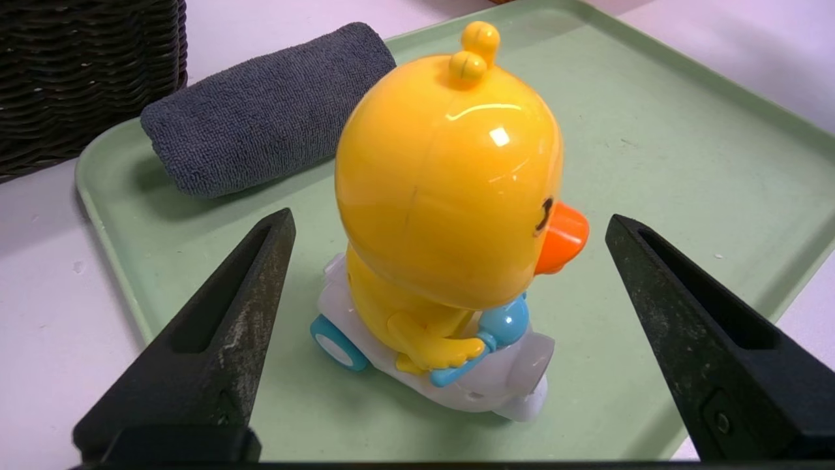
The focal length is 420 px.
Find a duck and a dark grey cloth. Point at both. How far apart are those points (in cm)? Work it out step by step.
Duck: at (459, 222), depth ~ 8.0 cm
Dark grey cloth: at (244, 128), depth ~ 18.0 cm
Difference in the image plane ~ 9.3 cm
Depth difference = 18.0 - 8.0 = 10.0 cm
Distance = sqrt(difference in the image plane**2 + depth difference**2) = sqrt(9.3**2 + 10.0**2) = 13.7 cm
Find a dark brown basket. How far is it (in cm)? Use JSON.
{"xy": [91, 51], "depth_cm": 17.2}
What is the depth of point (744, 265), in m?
0.21
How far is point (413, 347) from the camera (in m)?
0.12
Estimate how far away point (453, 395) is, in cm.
13.6
